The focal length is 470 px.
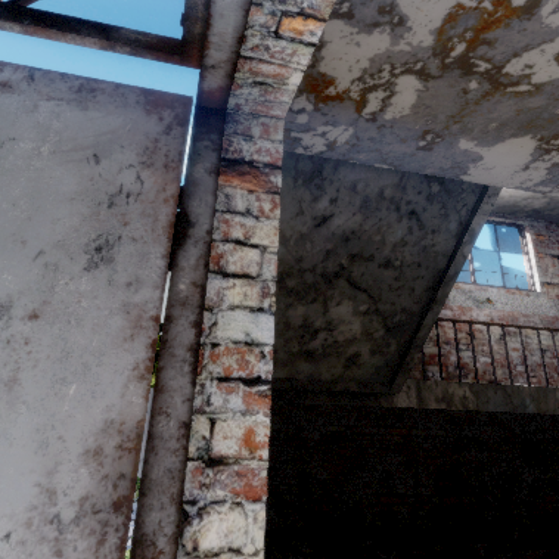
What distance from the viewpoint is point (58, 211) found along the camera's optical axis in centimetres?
123

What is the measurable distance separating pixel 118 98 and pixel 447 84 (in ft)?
7.15

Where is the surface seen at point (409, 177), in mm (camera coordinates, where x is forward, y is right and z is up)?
(3955, 1124, 893)

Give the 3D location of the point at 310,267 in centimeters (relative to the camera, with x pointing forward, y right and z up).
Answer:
(447, 30, 14)

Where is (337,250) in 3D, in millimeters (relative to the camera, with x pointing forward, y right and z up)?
(4369, 538, 299)

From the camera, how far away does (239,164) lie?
57.6 inches

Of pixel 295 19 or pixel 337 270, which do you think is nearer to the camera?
pixel 295 19

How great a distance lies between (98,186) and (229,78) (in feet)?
1.58

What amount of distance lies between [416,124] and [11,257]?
9.11 ft

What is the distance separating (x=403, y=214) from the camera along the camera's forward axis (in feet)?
13.8

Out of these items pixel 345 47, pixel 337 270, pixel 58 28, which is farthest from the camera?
pixel 337 270

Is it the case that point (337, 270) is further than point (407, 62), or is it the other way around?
point (337, 270)

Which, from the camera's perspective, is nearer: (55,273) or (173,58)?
(55,273)

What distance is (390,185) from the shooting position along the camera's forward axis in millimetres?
3982

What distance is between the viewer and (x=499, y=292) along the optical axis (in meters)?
8.50

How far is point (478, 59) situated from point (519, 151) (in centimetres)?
118

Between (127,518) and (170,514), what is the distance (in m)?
0.10

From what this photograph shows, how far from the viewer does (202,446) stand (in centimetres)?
124

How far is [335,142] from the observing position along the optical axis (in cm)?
344

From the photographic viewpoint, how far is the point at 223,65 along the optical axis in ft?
4.14

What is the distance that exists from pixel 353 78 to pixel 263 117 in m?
1.49

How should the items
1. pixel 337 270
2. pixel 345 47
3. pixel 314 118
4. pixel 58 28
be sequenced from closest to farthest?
pixel 58 28 → pixel 345 47 → pixel 314 118 → pixel 337 270

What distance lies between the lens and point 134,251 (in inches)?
49.2
